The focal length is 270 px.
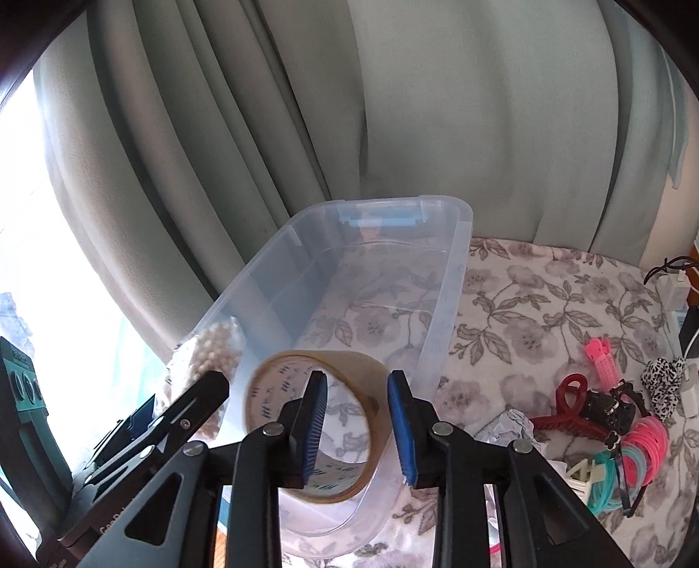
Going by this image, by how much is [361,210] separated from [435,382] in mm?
225

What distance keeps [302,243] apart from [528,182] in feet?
1.114

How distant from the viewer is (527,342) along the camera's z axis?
283mm

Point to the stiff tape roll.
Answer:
[371, 380]

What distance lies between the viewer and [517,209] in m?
0.351

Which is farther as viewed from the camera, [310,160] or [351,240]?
[310,160]

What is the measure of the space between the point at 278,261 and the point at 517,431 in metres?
0.292

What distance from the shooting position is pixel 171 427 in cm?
9.9

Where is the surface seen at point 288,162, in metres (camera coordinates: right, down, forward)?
(-0.108, -0.239, 0.388)

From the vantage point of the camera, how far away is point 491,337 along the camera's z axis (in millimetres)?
307

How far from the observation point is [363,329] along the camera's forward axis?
14.86 inches

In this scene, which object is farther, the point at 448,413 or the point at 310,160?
the point at 310,160

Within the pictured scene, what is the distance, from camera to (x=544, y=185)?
0.935 ft

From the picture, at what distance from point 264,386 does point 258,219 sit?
0.974 ft

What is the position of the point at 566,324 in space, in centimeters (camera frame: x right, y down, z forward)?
(28.2, 2.3, 27.4)

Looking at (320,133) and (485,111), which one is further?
(320,133)

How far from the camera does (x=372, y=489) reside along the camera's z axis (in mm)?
98

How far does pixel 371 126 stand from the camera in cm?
33.2
